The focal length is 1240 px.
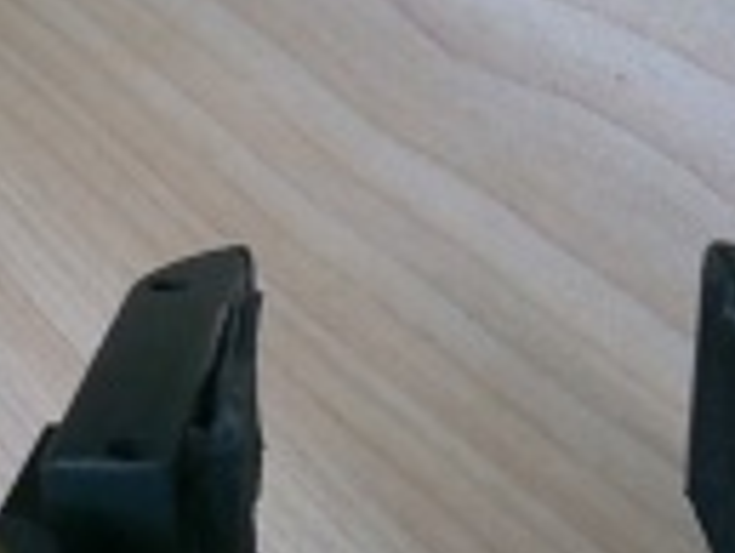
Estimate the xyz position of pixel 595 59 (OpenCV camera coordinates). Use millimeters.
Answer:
(33, -31, 177)

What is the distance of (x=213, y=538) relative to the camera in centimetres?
7.9

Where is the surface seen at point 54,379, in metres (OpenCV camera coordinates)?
(-0.045, 0.015, 0.178)

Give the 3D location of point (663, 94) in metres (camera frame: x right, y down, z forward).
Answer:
(0.042, -0.026, 0.174)

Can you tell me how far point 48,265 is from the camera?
18.4 cm

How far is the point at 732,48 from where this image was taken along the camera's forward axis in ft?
0.570

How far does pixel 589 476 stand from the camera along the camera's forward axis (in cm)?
16.0

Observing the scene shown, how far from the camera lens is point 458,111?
0.179m

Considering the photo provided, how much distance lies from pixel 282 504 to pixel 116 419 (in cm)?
9.3

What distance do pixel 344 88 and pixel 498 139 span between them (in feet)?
0.081

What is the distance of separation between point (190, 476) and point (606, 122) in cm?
11.3

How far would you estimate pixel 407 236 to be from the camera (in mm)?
175

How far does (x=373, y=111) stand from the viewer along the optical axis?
18.1 centimetres

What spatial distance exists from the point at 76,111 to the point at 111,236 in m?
0.022

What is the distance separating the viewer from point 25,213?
18.7 cm

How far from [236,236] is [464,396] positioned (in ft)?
0.134

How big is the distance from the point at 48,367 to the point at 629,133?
89mm

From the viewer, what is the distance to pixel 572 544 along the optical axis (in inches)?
6.23
